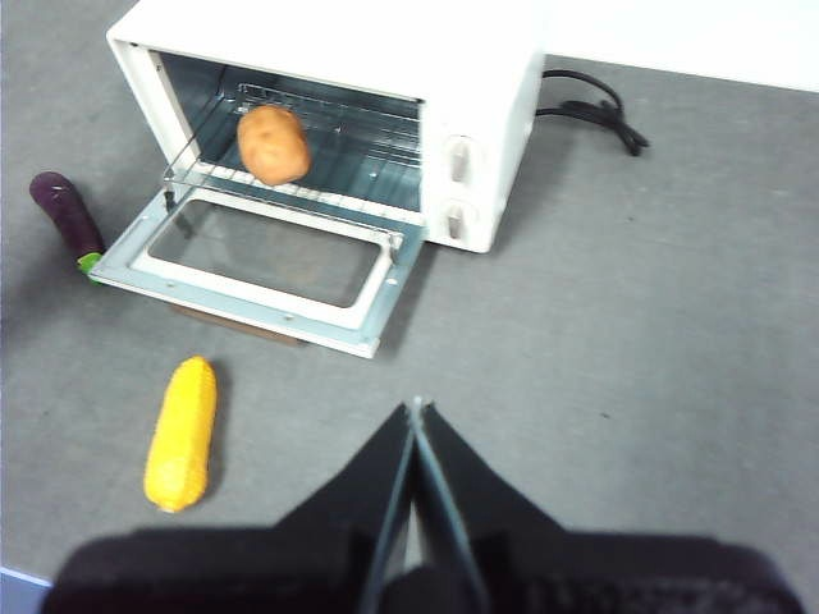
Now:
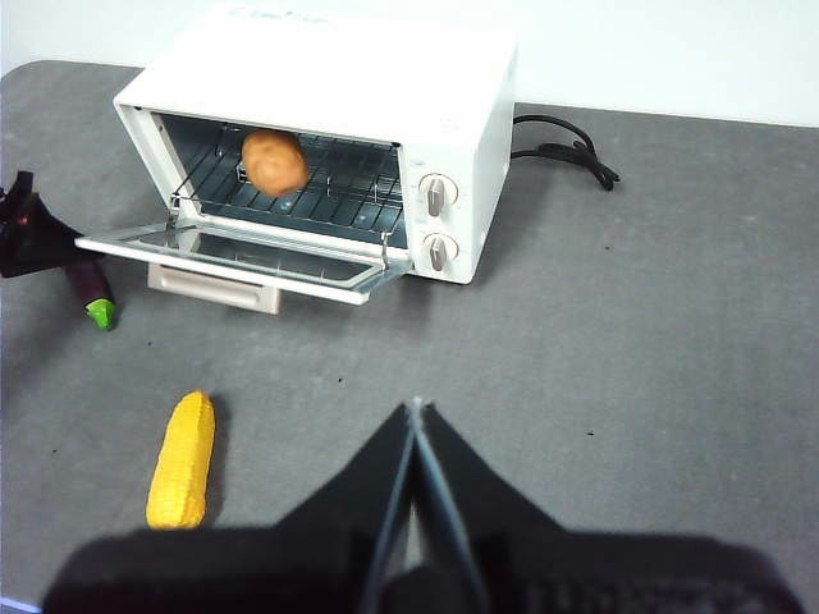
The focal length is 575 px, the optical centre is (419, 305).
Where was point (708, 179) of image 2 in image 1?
[738, 148]
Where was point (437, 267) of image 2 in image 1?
[454, 235]
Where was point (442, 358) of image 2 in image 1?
[454, 331]
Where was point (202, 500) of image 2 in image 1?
[203, 472]
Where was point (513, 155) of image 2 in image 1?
[536, 115]
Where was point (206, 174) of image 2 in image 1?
[206, 120]
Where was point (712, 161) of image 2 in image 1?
[743, 129]
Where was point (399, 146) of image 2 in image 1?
[423, 103]
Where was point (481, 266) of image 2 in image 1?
[499, 235]
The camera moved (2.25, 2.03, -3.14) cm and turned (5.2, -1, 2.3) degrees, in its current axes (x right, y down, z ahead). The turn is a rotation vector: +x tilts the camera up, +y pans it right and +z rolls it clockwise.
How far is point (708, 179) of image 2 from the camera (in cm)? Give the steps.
Same point in image 1: (738, 148)
Lens distortion: small
Without the rotation = (738, 148) rotated by (-5.2, 1, -2.3) degrees = (739, 189)
Disparity in x = 739 - 708 = 31 px
Pixels from centre = 739 - 419 = 320 px
Depth = (focal length · move right - pixels from centre · move ahead) / disparity = (575 · 2.25 - 320 · (-3.14)) / 31 = (1293.75 - (-1004.8)) / 31 = 2298.55 / 31 = 74.1 cm
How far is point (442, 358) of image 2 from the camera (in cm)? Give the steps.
Same point in image 1: (454, 331)
Lens distortion: small
Without the rotation = (454, 331) rotated by (-5.2, 1, -2.3) degrees = (466, 382)
Disparity in x = 466 - 442 = 24 px
Pixels from centre = 466 - 419 = 47 px
Depth = (focal length · move right - pixels from centre · move ahead) / disparity = (575 · 2.25 - 47 · (-3.14)) / 24 = (1293.75 - (-147.58)) / 24 = 1441.33 / 24 = 60.1 cm
